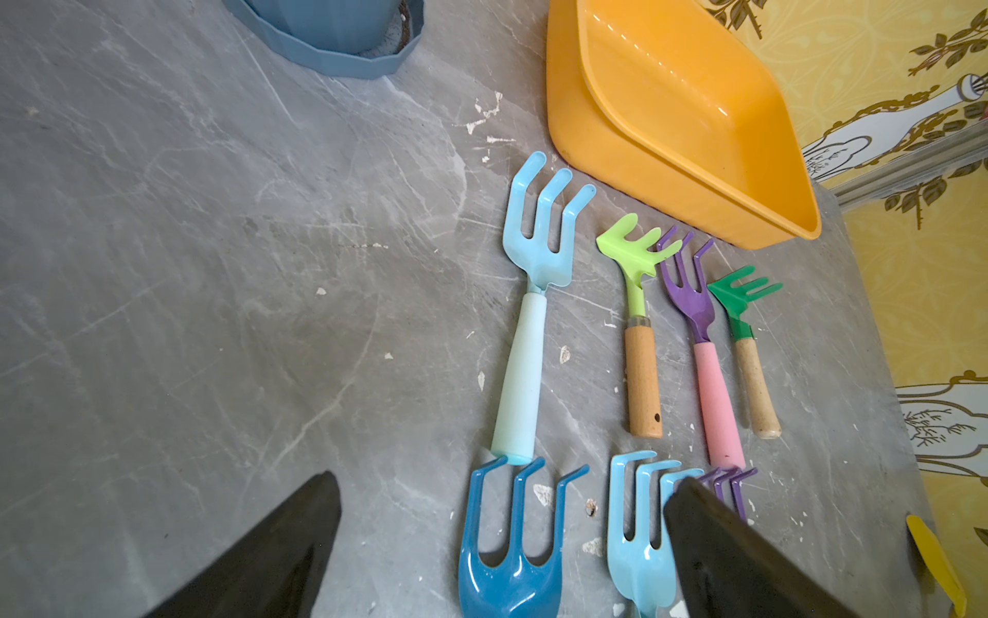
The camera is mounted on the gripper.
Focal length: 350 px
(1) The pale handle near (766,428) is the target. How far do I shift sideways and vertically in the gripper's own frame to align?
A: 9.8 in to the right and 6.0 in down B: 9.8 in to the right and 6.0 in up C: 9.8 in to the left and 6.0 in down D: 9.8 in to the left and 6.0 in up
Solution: A
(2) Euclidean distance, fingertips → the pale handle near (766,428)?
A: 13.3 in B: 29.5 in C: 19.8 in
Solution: A
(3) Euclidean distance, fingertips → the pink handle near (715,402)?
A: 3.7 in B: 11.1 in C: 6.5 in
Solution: B
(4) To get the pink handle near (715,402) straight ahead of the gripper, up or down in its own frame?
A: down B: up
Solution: A
